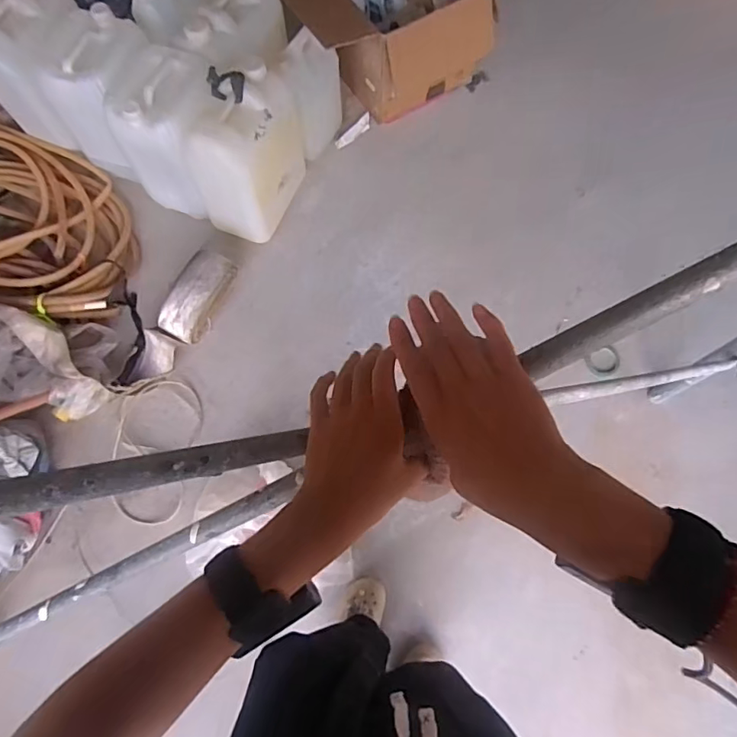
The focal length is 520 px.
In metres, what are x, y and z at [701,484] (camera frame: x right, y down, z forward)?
(0.967, 0.337, 1.498)

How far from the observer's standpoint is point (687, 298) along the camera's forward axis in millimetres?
307

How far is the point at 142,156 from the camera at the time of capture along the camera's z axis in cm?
138.3

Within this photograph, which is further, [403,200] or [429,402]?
[403,200]

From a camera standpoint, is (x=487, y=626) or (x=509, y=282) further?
(x=509, y=282)

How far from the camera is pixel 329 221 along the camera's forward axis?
1603 mm

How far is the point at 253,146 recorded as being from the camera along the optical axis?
51.51 inches

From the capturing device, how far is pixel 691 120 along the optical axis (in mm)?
1617

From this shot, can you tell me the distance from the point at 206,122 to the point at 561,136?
1.103 meters

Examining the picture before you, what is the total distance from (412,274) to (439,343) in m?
1.317

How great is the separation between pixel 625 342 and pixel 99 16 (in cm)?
165.9

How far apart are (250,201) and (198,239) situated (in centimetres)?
28.3

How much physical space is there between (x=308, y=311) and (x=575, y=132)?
1.033 metres

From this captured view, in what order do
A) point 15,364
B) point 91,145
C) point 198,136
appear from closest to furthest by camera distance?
point 198,136 < point 15,364 < point 91,145

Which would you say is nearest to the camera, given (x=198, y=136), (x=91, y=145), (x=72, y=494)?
(x=72, y=494)

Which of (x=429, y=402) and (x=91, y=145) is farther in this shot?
(x=91, y=145)

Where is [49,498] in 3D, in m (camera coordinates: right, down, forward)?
(-0.185, 0.075, 0.299)

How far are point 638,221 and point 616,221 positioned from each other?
6.7 cm

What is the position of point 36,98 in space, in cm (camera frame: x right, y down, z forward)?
(-90.5, -73.5, 140.7)

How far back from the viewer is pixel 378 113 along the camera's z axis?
1.711m

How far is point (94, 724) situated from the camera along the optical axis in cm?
27.1

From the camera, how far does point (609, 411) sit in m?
1.525

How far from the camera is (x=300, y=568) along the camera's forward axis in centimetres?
32.6
